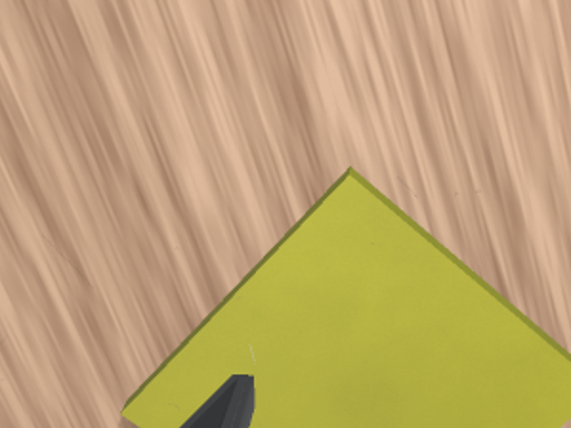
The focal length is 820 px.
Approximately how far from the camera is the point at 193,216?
0.822ft

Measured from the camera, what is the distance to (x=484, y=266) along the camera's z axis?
247 mm

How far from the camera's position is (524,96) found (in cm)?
22.6

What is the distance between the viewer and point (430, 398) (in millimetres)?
256

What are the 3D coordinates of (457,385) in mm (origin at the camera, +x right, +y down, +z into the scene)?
(53, 53, 253)

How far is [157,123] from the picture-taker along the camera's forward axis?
0.240 meters

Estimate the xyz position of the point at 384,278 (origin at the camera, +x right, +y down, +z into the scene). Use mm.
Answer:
(29, 19, 242)

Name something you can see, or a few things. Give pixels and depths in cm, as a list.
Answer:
- tile (369, 369): 25.4 cm

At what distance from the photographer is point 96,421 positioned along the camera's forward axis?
0.281 meters

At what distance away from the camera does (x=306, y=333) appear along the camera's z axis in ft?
0.824

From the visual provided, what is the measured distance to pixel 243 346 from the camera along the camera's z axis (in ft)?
0.836
